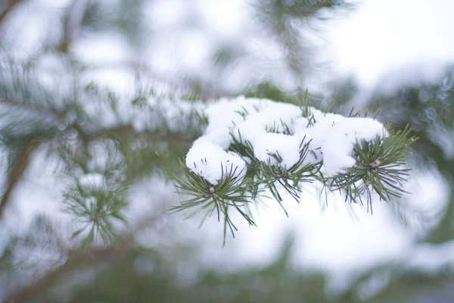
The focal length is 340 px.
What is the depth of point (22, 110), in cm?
39.8
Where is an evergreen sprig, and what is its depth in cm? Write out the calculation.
Position in the image: (277, 176)
Edge pixels: (181, 192), (408, 155)
Span in pixels = sqrt((408 - 181)^2 + (192 - 155)^2) = 230 px
True span ≈ 19.0 cm
Depth = focal length * true span / span in pixels = 340 * 19.0 / 230 = 28.1 cm
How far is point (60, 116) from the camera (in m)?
0.41
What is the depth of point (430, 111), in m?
0.42
